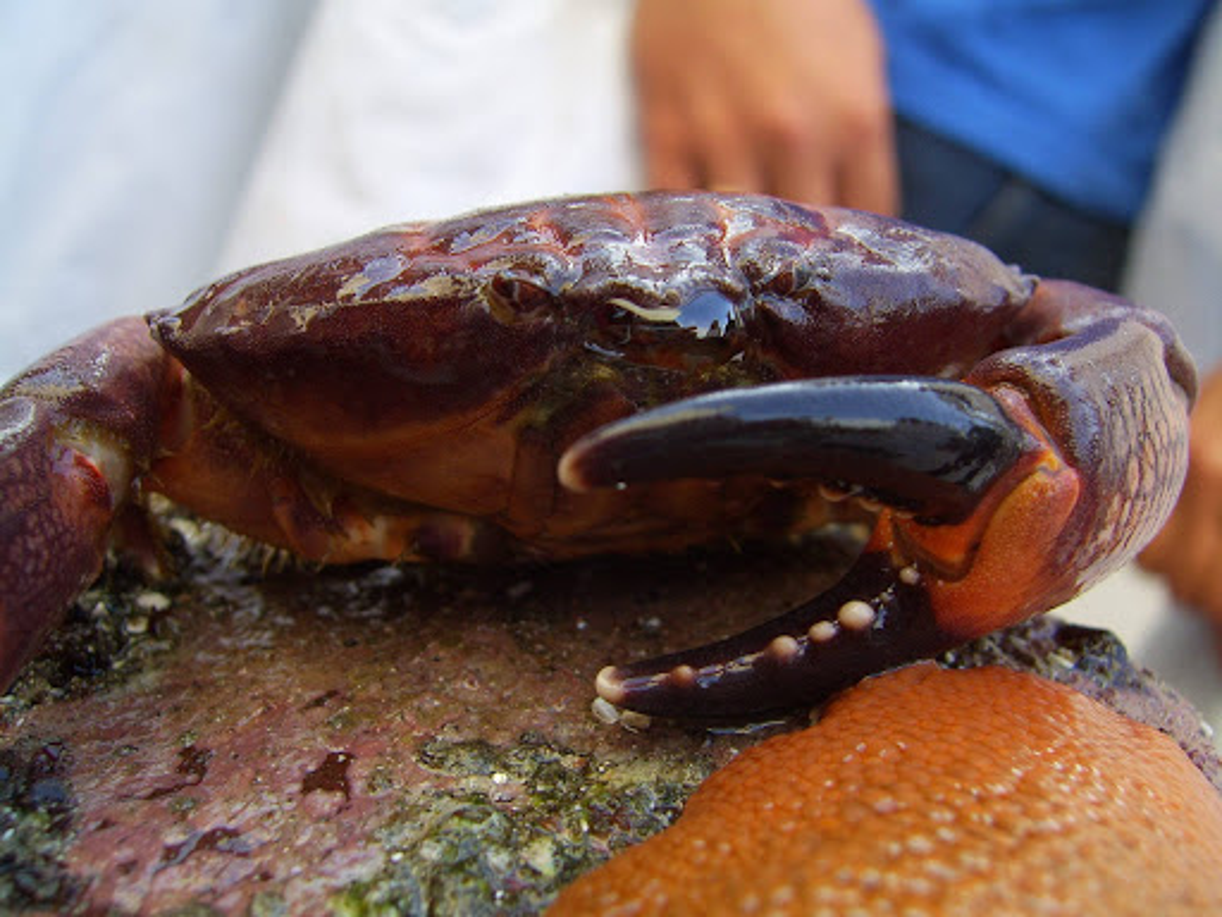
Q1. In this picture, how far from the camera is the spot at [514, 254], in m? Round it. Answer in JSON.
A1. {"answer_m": 0.18}

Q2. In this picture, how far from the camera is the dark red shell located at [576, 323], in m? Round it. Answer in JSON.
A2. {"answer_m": 0.17}

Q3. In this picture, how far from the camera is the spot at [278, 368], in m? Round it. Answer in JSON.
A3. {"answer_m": 0.18}

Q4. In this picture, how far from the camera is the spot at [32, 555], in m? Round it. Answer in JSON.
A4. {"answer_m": 0.17}

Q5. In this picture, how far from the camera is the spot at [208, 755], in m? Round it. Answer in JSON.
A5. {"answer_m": 0.17}

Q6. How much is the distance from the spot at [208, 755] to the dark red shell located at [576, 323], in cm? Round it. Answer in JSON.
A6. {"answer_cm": 7}

